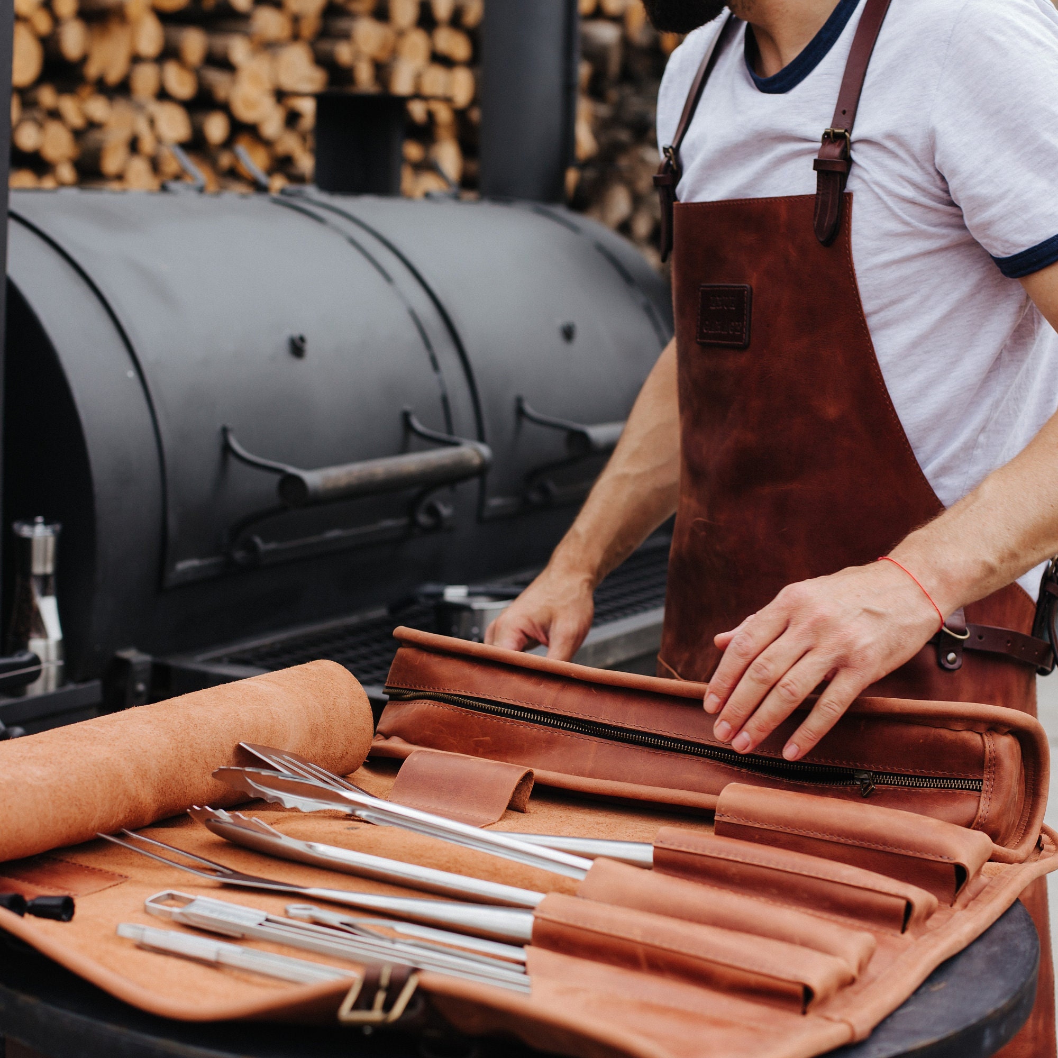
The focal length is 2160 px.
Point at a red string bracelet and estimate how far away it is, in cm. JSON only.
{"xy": [916, 582], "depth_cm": 137.1}
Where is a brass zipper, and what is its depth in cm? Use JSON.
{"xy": [698, 750], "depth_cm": 138.9}
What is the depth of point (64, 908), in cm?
116.4
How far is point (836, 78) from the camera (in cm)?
154.3
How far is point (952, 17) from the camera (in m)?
1.46
